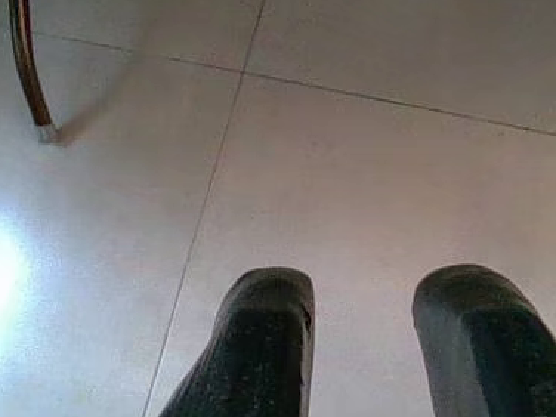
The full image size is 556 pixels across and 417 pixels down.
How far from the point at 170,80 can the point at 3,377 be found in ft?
1.390

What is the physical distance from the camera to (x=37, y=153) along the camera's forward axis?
31.56 inches

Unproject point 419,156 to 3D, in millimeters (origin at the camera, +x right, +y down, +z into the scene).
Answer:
(161, -60, 674)

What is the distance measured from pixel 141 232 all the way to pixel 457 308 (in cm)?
69.3

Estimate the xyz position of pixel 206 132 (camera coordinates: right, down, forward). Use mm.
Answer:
(-86, -92, 745)

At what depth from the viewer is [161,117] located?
0.764 meters

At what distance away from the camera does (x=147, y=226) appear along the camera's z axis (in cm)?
74.2

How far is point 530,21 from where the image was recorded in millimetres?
673

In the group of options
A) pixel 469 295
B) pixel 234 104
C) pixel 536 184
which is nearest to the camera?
pixel 469 295

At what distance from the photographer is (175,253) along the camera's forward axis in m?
0.727

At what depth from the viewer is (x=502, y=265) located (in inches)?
24.75

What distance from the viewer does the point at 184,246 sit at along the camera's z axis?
0.726 meters

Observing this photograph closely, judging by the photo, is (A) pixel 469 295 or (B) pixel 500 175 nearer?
(A) pixel 469 295

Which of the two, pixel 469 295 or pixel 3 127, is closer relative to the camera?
pixel 469 295

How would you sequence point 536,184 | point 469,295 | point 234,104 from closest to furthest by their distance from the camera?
point 469,295 < point 536,184 < point 234,104

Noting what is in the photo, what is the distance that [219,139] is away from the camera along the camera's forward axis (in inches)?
29.10

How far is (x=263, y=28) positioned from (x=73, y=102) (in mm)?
264

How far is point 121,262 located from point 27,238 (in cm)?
13.6

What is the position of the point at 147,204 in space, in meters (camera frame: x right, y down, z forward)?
(-0.158, -0.004, 0.747)

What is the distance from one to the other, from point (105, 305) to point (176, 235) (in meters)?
0.122

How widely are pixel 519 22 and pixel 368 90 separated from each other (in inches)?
7.36

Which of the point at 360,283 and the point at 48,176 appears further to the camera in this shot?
the point at 48,176

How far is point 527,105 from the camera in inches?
25.80
